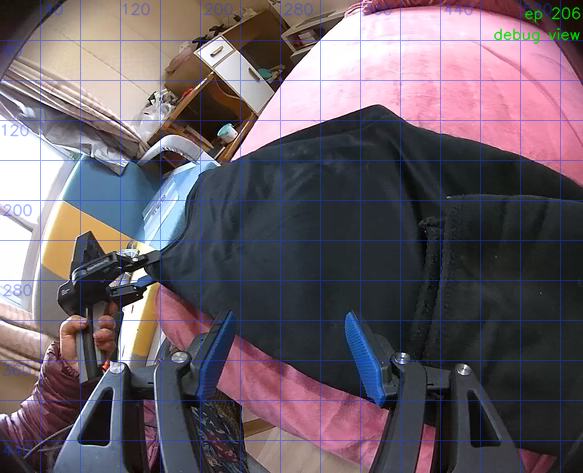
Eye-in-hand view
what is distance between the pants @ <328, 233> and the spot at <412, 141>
117 mm.
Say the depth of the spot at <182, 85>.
1111 mm.
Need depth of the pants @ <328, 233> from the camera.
185 mm.
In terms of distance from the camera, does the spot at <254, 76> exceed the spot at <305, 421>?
Yes.
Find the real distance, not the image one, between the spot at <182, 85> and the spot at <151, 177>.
744 mm.
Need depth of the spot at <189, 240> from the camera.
307 mm.
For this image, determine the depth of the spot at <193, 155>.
791 mm.
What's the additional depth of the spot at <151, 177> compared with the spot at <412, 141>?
916 mm.
